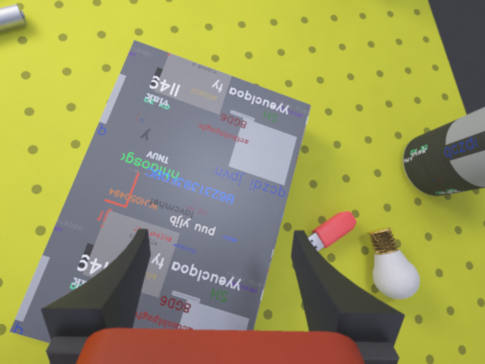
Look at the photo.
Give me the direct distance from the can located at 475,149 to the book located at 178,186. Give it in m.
roughly 0.191 m
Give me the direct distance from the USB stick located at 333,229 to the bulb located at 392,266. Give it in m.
roughly 0.045 m
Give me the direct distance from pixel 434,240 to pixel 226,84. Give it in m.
roughly 0.209 m
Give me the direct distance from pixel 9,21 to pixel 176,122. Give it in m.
roughly 0.147 m
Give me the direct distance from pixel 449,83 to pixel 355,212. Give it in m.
roughly 0.159 m
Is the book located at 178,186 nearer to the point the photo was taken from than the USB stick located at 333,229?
Yes.
